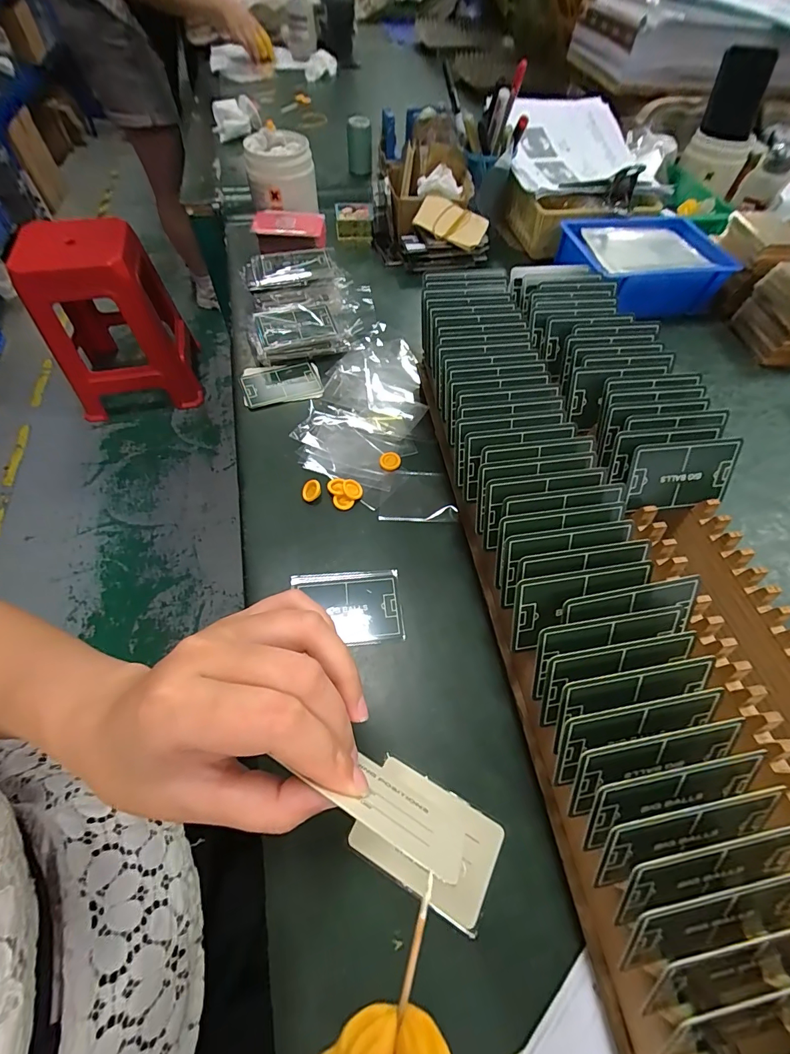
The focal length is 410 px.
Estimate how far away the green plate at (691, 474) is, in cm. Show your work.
Opposite edges: (627, 479), (734, 468)
Actual size ≈ 7.8 cm
Size in pixels = sqrt((734 - 627)^2 + (479 - 468)^2) = 108 px
Distance from the camera = focal length * actual size / size in pixels = 410 * 7.8 / 108 = 29.6 cm
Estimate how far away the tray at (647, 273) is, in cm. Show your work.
Opposite edges: (554, 263), (733, 257)
Actual size ≈ 24.9 cm
Size in pixels = sqrt((733 - 554)^2 + (263 - 257)^2) = 179 px
Distance from the camera = focal length * actual size / size in pixels = 410 * 24.9 / 179 = 57.0 cm
